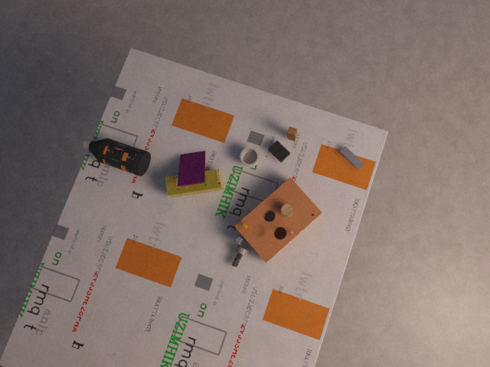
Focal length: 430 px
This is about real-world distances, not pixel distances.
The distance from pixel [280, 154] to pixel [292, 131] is 7.2 centimetres.
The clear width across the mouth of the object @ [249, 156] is 3.8 centimetres.
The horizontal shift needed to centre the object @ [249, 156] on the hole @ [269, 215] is 15.8 centimetres.
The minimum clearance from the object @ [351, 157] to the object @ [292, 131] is 11.7 centimetres.
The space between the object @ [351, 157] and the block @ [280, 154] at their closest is 12.6 centimetres.
